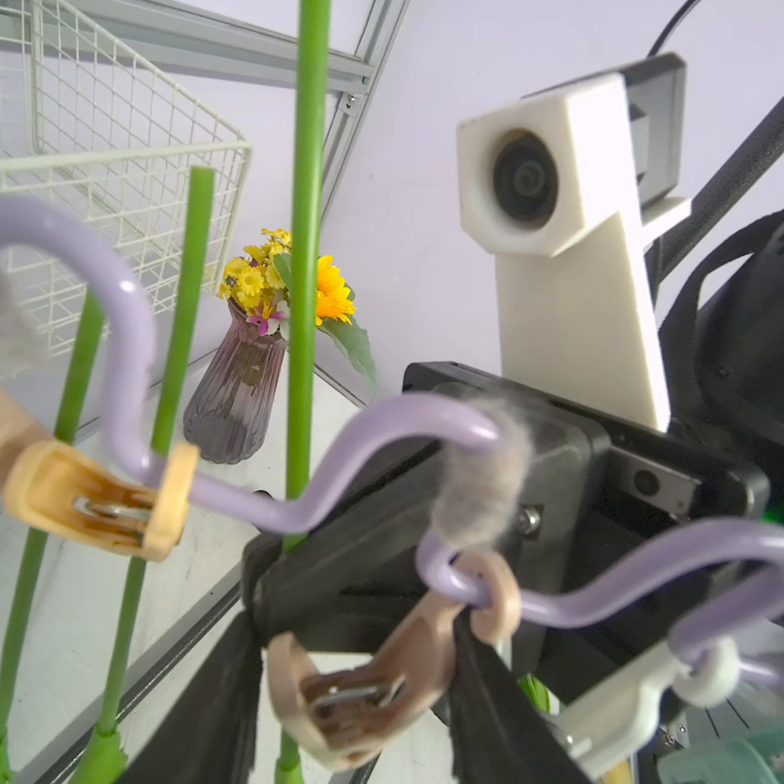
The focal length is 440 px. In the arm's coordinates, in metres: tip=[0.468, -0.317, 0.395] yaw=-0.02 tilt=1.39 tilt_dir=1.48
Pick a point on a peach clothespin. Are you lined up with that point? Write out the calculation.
Peach clothespin: pixel (344, 711)
Where the gripper would land if lowered vertically: (358, 636)
Gap right in the image ≈ -0.002 m
Gap up in the image ≈ -0.013 m
Image right, in the arm's axes = (cos(yaw), sin(yaw)) = (cos(-0.02), sin(-0.02)) = (1.000, -0.020)
Image up, in the arm's axes = (-sin(yaw), cos(yaw)) = (0.020, 1.000)
Move = gap right · image right + gap up · image up = -0.002 · (1.000, -0.020) + (-0.013) · (0.020, 1.000) = (-0.002, -0.013) m
Target = tip + move = (0.468, -0.317) + (-0.002, -0.013) = (0.466, -0.330) m
Length of the move = √((-0.002)² + (-0.013)²) = 0.013 m
Lined up (within 0.02 m)? 0.013 < 0.02, so yes
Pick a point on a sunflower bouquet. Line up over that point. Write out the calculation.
Sunflower bouquet: pixel (257, 279)
Where the gripper would land if lowered vertically: (358, 636)
Gap right in the image ≈ -0.055 m
Gap up in the image ≈ 0.312 m
Image right, in the arm's axes = (cos(yaw), sin(yaw)) = (cos(-0.02), sin(-0.02)) = (1.000, -0.020)
Image up, in the arm's axes = (-sin(yaw), cos(yaw)) = (0.020, 1.000)
Move = gap right · image right + gap up · image up = -0.055 · (1.000, -0.020) + 0.312 · (0.020, 1.000) = (-0.049, 0.313) m
Target = tip + move = (0.468, -0.317) + (-0.049, 0.313) = (0.419, -0.004) m
Length of the move = √((-0.049)² + 0.313²) = 0.317 m
Lined up before the move (within 0.02 m)? 0.317 ≥ 0.02, so no
